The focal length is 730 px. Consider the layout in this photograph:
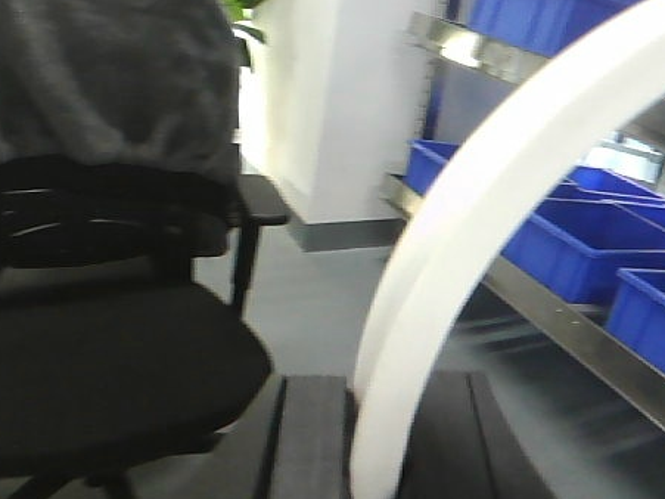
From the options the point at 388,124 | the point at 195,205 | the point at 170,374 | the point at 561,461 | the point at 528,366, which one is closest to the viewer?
the point at 170,374

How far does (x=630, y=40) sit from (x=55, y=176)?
4.539 ft

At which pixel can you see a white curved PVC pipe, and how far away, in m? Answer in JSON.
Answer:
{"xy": [490, 180], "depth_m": 0.082}

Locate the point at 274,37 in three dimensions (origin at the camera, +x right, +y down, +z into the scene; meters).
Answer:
(-0.204, -0.751, 2.574)

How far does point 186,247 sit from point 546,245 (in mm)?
859

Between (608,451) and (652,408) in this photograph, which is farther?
(608,451)

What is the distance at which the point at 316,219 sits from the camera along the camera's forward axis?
2.432m

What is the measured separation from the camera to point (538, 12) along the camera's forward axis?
5.521 ft

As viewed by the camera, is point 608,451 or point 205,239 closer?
point 205,239

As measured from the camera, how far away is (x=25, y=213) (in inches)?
53.24

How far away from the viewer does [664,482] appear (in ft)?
5.698

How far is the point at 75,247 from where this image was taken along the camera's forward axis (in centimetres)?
141.9

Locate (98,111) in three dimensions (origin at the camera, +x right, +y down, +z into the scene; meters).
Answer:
(-0.427, -0.252, 1.347)

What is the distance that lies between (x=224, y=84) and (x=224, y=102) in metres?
0.034

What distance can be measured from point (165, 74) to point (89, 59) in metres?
0.135

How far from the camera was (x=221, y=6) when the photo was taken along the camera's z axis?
4.573 ft

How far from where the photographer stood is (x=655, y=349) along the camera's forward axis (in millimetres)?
1502

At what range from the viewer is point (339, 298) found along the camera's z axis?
2258 mm
